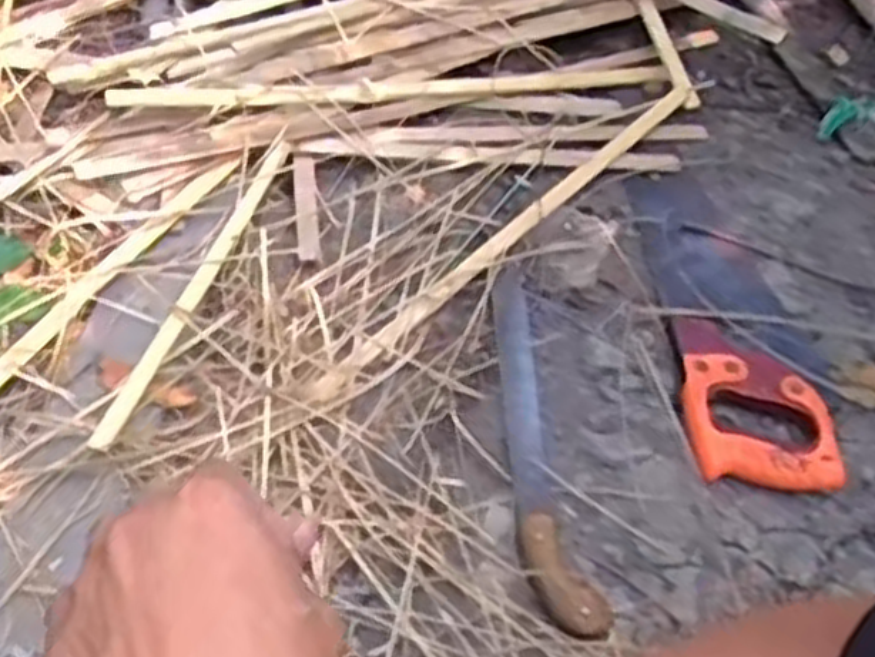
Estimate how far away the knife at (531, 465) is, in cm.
86.8
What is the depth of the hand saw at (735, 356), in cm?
92.7
